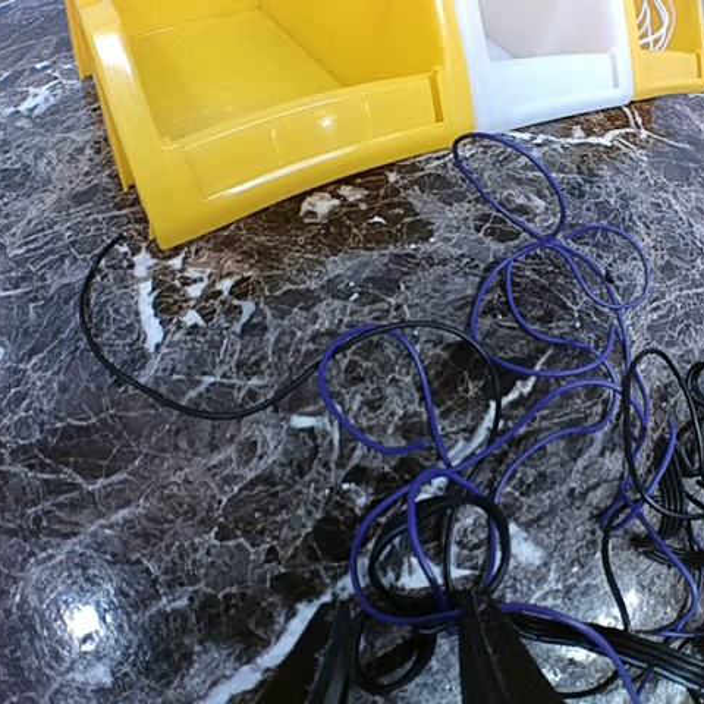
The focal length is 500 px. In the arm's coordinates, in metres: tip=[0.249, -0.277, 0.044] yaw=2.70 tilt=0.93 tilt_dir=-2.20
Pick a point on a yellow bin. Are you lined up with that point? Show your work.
Yellow bin: at (242, 103)
Where the gripper would land if lowered straight down: (386, 618)
Error right in the image: about -0.062 m
Error up in the image: about 0.193 m
Image right, in the arm's axes = (cos(yaw), sin(yaw)) = (cos(2.70), sin(2.70)) = (-0.904, 0.427)
Image up, in the arm's axes = (-sin(yaw), cos(yaw)) = (-0.427, -0.904)
Move = error right * image right + error up * image up = -0.062 * (-0.904, 0.427) + 0.193 * (-0.427, -0.904) = (-0.026, -0.201) m
Goal = tip + move = (0.249, -0.277) + (-0.026, -0.201) = (0.223, -0.478) m
Length of the move = sqrt((-0.026)^2 + (-0.201)^2) = 0.203 m
Lined up (within 0.02 m)? 0.203 >= 0.02, so no
